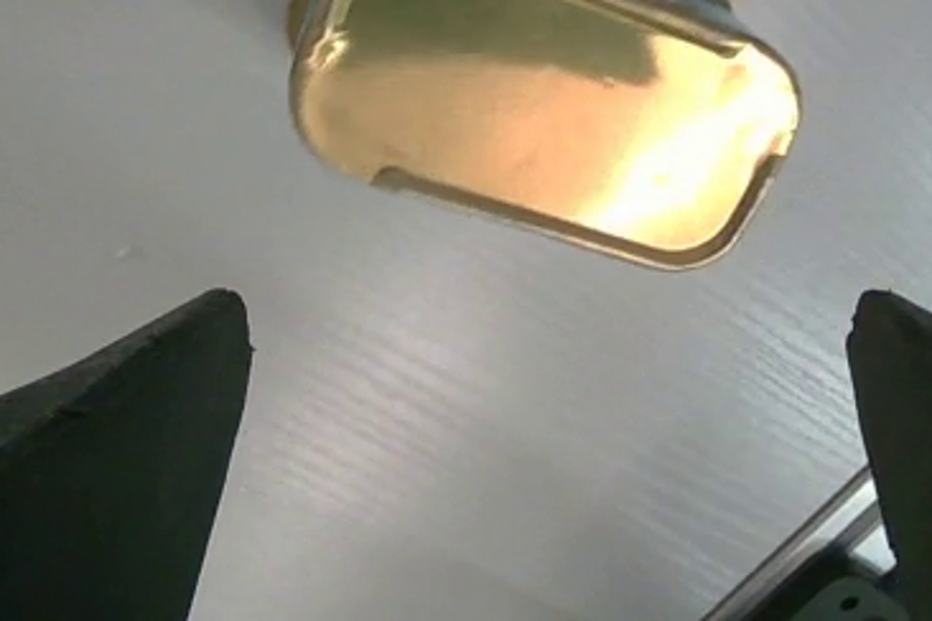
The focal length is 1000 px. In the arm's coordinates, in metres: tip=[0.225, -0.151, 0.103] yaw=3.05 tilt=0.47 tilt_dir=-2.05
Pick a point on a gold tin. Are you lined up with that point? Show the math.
Gold tin: pixel (533, 75)
Spot straight below the gripper: (504, 178)
Offset right in the image ≈ 0.006 m
Offset up in the image ≈ 0.020 m
Image right, in the arm's axes = (cos(yaw), sin(yaw)) = (cos(3.05), sin(3.05)) = (-0.996, 0.091)
Image up, in the arm's axes = (-sin(yaw), cos(yaw)) = (-0.091, -0.996)
Move = offset right × image right + offset up × image up = 0.006 × (-0.996, 0.091) + 0.020 × (-0.091, -0.996) = (-0.008, -0.019) m
Target = tip + move = (0.225, -0.151) + (-0.008, -0.019) = (0.217, -0.170) m
Length of the move = √((-0.008)² + (-0.019)²) = 0.021 m
Lined up (within 0.02 m)? 0.021 ≥ 0.02, so no
